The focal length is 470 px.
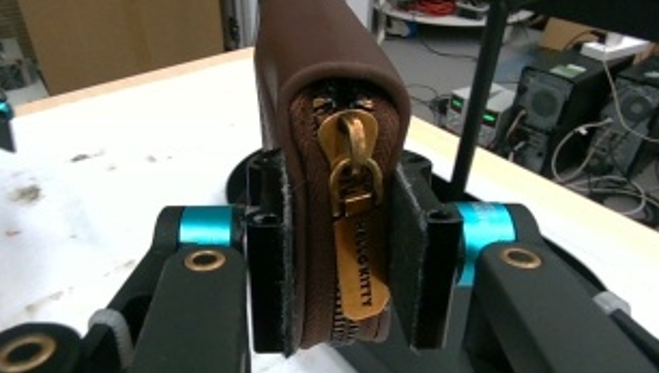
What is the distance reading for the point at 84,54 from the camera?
5.644 ft

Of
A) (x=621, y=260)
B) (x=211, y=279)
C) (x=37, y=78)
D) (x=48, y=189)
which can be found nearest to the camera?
(x=211, y=279)

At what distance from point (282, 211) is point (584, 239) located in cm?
35.9

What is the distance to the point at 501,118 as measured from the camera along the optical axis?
1.62m

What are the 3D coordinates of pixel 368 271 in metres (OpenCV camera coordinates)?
(0.008, 0.019, 0.102)

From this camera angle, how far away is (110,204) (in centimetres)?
38.5

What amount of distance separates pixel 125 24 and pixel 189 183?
1.62m

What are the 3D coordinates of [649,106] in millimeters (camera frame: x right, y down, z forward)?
(942, -236, 1454)

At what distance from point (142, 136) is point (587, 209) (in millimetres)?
432

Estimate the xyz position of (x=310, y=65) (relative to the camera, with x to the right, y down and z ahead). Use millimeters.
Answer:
(-4, -24, 94)

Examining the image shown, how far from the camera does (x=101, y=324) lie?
0.06 meters

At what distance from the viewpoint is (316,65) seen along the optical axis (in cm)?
9.4

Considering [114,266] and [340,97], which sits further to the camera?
[114,266]

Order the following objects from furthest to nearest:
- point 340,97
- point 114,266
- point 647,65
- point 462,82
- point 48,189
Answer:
1. point 462,82
2. point 647,65
3. point 48,189
4. point 114,266
5. point 340,97

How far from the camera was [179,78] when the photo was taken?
622 millimetres

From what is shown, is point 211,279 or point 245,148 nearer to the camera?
point 211,279

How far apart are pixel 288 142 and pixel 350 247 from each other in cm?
2.6

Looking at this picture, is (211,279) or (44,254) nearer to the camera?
(211,279)

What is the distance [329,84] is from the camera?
0.10m

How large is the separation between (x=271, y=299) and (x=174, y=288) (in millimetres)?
24

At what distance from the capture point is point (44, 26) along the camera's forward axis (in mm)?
1598

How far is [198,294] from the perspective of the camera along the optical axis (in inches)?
2.48

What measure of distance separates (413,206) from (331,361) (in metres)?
0.20
